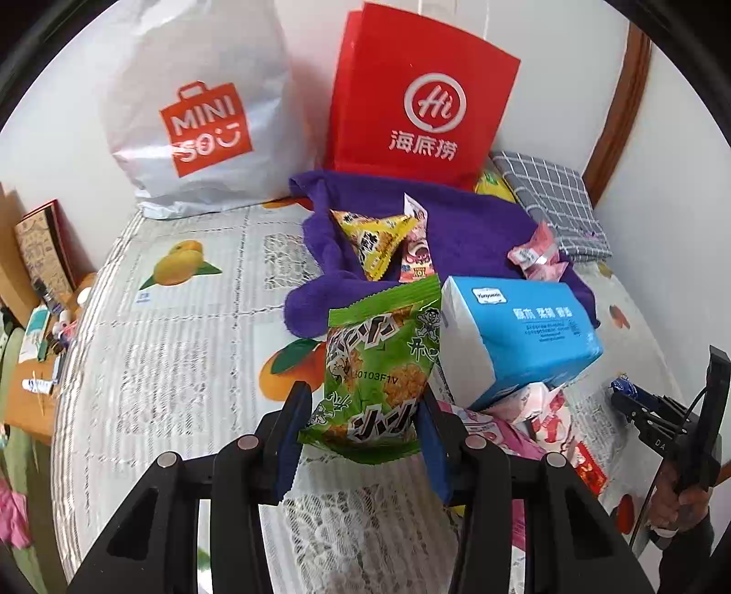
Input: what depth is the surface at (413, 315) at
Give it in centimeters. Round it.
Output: Approximately 10 centimeters
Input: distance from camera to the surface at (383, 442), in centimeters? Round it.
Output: Approximately 10 centimeters
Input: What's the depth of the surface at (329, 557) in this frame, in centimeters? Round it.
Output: Approximately 12 centimeters
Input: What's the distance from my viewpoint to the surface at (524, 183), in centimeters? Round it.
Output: Approximately 40 centimeters
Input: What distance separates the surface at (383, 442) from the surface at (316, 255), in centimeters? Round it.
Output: Approximately 17 centimeters
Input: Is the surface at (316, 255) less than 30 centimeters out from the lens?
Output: Yes
